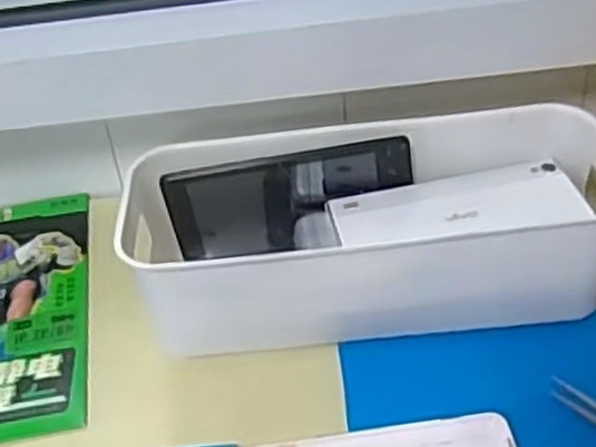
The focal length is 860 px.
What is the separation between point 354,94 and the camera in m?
0.543

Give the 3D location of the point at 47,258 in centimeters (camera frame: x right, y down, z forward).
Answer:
(-15.4, 2.1, 52.5)

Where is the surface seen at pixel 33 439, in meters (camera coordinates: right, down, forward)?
(-0.132, 0.108, 0.430)

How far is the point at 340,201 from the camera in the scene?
1.538 ft

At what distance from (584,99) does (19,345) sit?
0.367m

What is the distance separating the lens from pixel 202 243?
0.509 m

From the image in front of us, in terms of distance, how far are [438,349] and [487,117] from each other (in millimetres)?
128

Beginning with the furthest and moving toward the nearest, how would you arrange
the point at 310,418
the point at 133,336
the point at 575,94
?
the point at 575,94 → the point at 133,336 → the point at 310,418

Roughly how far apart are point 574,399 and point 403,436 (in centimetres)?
8.1

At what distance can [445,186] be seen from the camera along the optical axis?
18.60 inches

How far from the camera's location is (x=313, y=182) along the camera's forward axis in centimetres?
49.5

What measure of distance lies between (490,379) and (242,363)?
125 millimetres

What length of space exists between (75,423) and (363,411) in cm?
14.5

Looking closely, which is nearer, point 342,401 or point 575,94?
point 342,401

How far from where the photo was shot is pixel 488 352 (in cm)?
44.7

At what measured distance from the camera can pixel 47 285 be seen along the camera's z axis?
50.6cm

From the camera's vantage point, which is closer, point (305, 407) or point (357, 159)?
point (305, 407)

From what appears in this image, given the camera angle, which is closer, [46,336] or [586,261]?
[586,261]

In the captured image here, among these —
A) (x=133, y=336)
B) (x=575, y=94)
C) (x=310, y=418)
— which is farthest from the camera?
(x=575, y=94)

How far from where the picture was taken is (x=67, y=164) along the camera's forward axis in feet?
1.843

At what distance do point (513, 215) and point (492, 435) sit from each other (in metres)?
0.110

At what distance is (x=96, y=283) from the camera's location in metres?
0.504

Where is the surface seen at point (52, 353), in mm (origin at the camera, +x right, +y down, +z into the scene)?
(-133, 71, 467)
